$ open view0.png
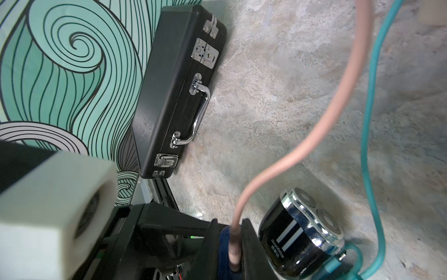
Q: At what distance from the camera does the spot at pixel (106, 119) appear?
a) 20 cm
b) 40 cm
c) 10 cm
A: b
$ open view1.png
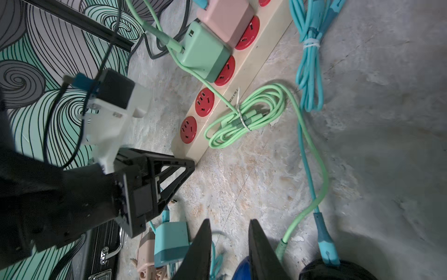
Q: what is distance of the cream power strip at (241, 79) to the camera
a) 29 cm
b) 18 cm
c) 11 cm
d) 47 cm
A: b
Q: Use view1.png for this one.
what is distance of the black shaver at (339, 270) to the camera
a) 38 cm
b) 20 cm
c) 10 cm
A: c
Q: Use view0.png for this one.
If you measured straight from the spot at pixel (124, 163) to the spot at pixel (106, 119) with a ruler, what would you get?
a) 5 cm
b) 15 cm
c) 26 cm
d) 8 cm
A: b
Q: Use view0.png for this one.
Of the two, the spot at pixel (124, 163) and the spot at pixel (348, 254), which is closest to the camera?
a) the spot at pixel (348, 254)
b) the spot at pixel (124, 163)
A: a
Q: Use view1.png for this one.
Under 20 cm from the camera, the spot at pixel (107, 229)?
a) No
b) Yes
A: a
